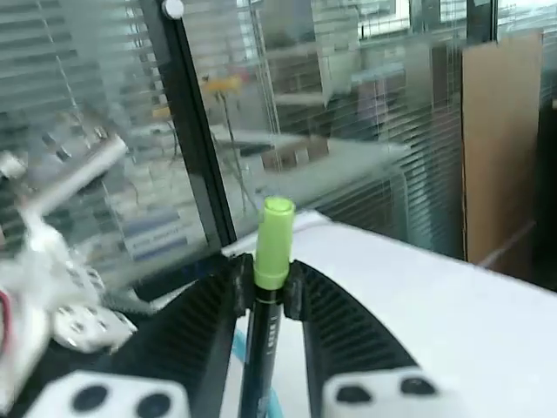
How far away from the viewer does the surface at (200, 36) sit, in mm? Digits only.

768

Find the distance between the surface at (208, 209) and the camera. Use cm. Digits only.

83.3

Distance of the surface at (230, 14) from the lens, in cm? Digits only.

79.6

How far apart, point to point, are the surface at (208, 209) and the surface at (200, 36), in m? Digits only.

0.344

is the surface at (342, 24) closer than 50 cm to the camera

No

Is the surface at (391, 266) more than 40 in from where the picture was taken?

No

